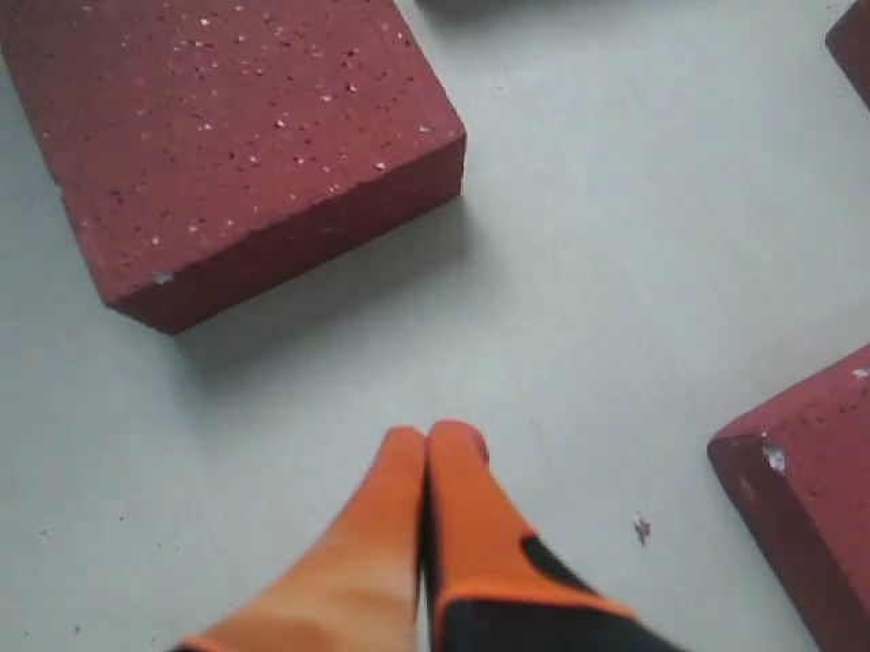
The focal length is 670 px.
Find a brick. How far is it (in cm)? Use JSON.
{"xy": [231, 143], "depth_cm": 20.0}
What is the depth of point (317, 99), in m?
0.203
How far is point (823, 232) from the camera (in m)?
0.247
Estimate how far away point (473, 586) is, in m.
0.071
